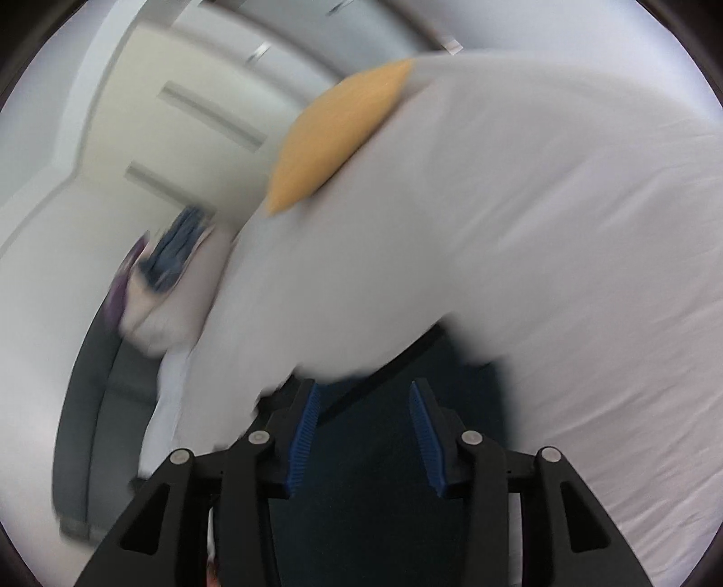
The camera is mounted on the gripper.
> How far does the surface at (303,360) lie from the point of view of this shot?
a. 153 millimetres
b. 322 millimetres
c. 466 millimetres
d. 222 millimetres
b.
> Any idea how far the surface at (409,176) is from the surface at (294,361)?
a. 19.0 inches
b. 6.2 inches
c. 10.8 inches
c.
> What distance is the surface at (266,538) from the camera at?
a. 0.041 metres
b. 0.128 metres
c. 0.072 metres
a.
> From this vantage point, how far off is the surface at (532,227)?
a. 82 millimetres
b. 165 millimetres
b.
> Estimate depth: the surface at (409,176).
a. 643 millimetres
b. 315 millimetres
b.
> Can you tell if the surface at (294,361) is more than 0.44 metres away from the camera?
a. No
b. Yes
a.
